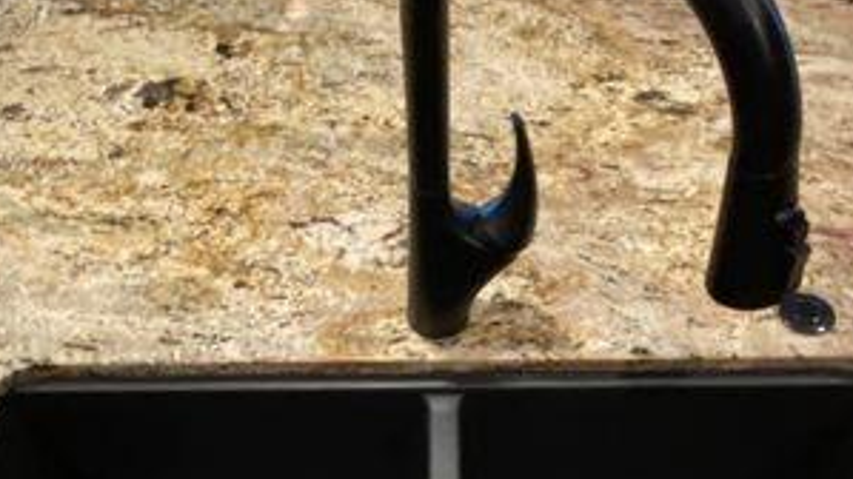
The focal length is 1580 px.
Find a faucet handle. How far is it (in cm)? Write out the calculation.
Pixel: (509, 203)
Endpoints: (492, 249), (526, 124)
Apparent size = sqrt((526 - 492)^2 + (249 - 124)^2) = 130 px
Physical size ≈ 9.6 cm
Depth = focal length * physical size / apparent size = 1580 * 9.6 / 130 = 116.7 cm
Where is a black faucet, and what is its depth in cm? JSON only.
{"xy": [717, 4], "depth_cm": 95.0}
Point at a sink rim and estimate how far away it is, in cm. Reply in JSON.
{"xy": [457, 386], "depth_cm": 126.8}
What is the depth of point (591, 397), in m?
1.277
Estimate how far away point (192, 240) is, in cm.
133.3
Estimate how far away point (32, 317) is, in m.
1.286
